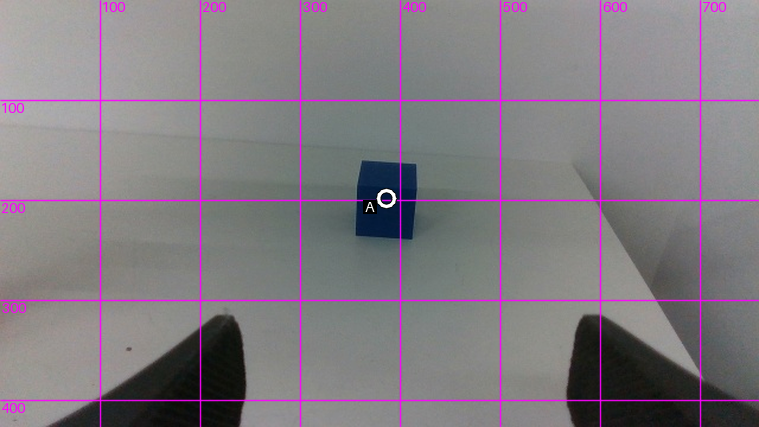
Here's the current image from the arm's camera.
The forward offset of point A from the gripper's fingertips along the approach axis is 0.333 metres.
